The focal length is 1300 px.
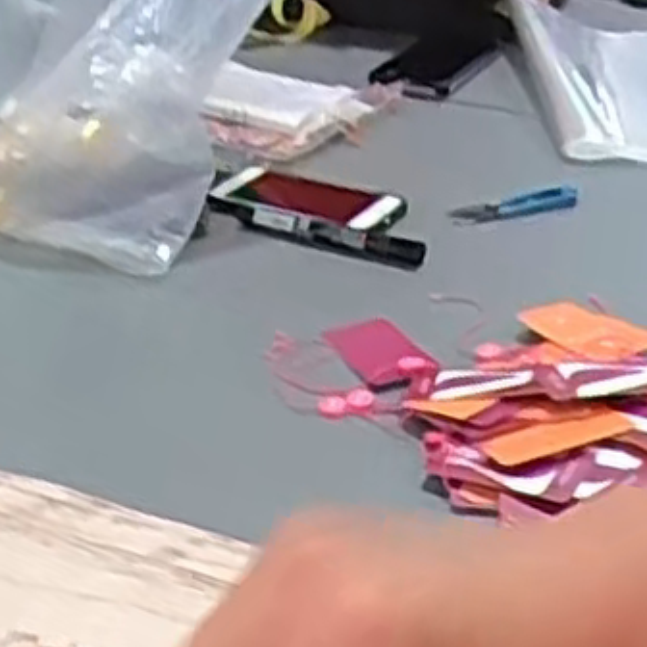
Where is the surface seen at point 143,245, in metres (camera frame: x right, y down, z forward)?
(-0.117, -0.050, 0.858)

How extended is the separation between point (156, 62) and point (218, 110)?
6.00 inches

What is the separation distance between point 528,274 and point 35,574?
0.50m

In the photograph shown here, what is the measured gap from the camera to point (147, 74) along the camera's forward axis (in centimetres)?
89.3

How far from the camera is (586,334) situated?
2.477ft

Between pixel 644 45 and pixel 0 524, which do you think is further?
pixel 644 45

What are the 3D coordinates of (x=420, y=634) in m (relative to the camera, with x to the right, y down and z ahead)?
(0.021, 0.069, 0.283)

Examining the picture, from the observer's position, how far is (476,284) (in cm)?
97.2

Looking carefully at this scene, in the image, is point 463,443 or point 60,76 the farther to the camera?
point 60,76

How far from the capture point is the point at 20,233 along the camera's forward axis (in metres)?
0.89

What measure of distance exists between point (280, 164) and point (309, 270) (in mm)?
155

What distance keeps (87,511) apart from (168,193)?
331 millimetres

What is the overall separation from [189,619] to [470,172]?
0.61 metres

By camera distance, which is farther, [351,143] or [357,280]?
[351,143]

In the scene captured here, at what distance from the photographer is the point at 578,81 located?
1137mm

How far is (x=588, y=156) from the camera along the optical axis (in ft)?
3.35

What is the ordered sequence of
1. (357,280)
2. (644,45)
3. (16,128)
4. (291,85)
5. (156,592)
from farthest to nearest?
(644,45)
(291,85)
(16,128)
(357,280)
(156,592)

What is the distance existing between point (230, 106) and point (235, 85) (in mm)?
31

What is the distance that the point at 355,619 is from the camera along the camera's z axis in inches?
11.22

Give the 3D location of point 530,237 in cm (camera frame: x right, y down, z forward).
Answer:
(15.1, -6.2, 93.8)

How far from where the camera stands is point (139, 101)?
89.8 centimetres

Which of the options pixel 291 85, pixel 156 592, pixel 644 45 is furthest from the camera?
pixel 644 45

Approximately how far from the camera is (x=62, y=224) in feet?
2.92
